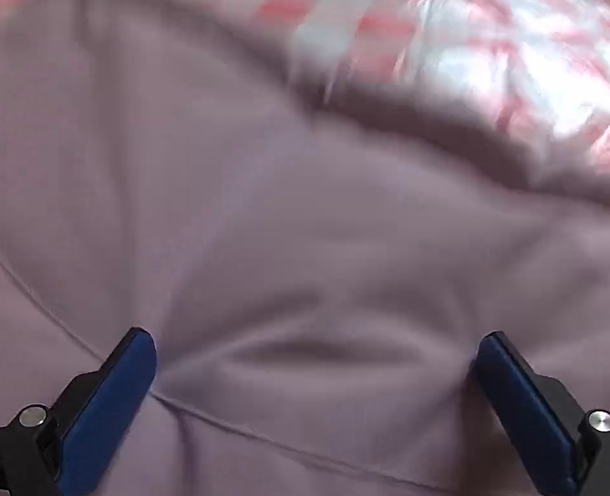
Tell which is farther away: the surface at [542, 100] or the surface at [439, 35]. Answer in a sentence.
That's the surface at [439, 35].

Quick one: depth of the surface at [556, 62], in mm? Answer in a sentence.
Its depth is about 303 millimeters.

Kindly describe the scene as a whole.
A creased, mauve piece of fabric with a visible seam fills most of the view. Behind it, along the top, is a glossy surface with a red-and-white checked pattern. Two black gripper fingers with blue pads reach in from the lower left and lower right.

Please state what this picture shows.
The picture shows a close view of mauve fabric with a seam, with two blue-padded gripper fingers in the lower corners and a shiny red-and-white checked surface behind it.

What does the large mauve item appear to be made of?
It appears to be made of soft woven fabric.

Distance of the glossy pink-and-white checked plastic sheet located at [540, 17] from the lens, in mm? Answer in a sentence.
The glossy pink-and-white checked plastic sheet located at [540, 17] sits about 358 millimeters away.

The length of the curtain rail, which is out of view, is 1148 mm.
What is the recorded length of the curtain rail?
1148 mm.

